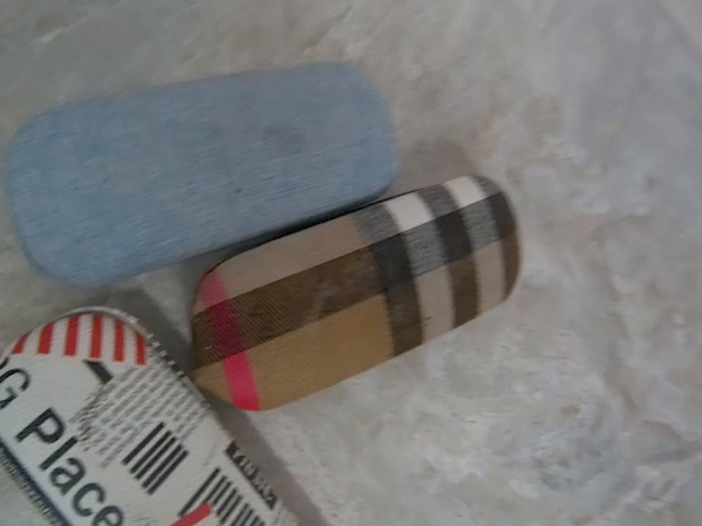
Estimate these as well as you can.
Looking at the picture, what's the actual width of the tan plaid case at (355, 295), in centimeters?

5.8 centimeters

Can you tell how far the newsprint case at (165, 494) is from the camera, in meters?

0.166 meters

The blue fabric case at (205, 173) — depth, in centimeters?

19.0 centimeters

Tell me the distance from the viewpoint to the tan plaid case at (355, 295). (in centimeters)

20.0 centimeters

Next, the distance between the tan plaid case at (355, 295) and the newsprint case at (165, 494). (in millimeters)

93 millimeters

